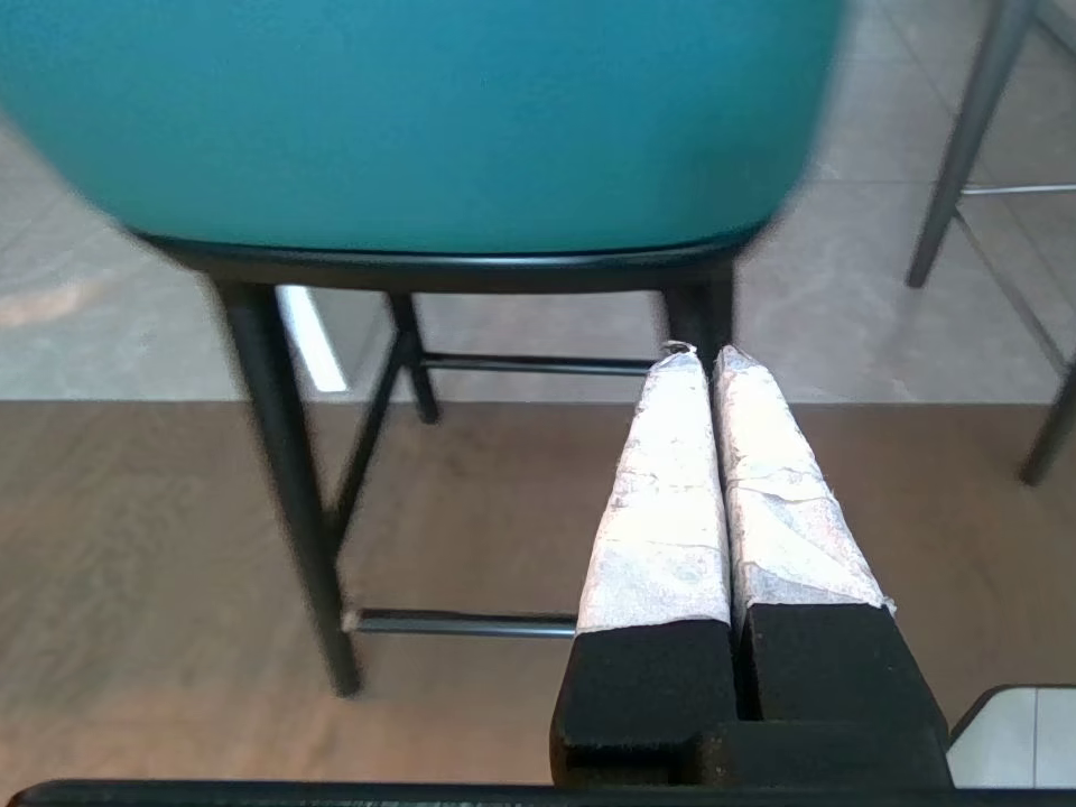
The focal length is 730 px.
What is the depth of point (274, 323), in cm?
46.0
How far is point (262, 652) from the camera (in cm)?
79.0
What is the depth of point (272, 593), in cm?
83.7
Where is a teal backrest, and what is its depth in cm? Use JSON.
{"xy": [319, 124], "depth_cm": 27.2}
